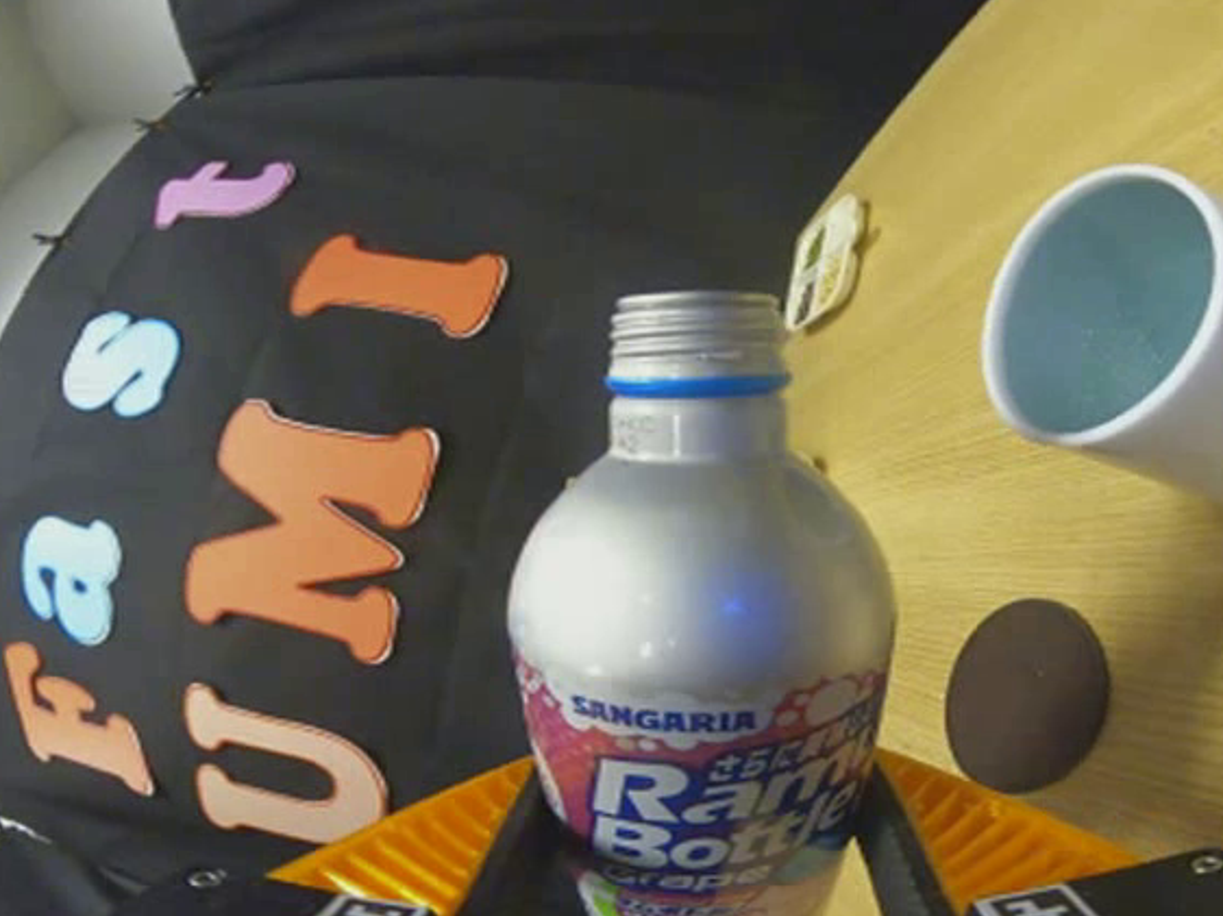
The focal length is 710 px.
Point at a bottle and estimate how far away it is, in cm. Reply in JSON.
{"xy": [697, 586], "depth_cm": 9.1}
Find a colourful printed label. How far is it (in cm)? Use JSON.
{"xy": [697, 793], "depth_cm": 9.8}
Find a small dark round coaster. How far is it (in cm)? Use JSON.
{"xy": [1026, 695], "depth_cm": 18.8}
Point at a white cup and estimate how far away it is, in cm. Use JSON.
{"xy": [1211, 351], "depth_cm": 6.4}
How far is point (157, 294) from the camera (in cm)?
60.3
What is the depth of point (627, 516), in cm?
9.7
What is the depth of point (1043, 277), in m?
0.104
